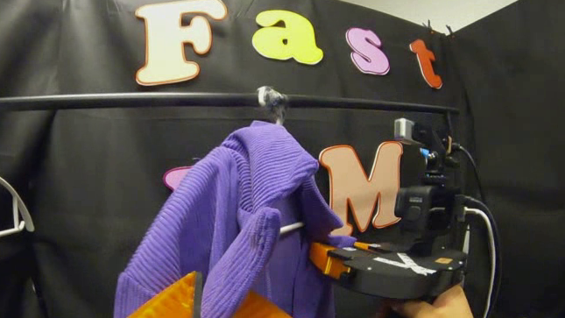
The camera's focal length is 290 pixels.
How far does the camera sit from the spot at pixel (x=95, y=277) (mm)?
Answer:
470
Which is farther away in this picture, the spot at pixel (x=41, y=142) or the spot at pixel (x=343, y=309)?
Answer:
spot at pixel (x=343, y=309)
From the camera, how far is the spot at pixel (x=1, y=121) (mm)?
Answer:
318
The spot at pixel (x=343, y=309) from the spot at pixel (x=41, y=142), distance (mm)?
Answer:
955
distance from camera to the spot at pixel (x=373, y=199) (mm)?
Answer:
786
